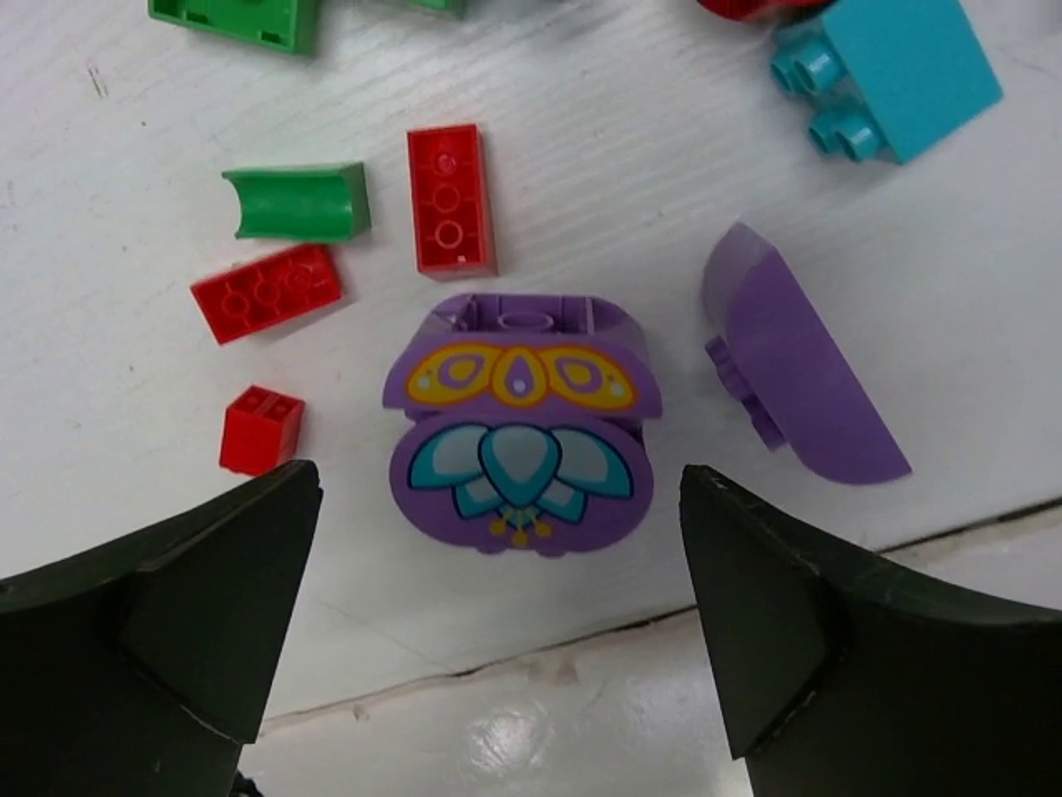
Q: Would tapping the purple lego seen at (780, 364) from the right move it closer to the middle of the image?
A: yes
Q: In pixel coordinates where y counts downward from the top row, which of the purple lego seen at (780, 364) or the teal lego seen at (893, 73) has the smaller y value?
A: the teal lego
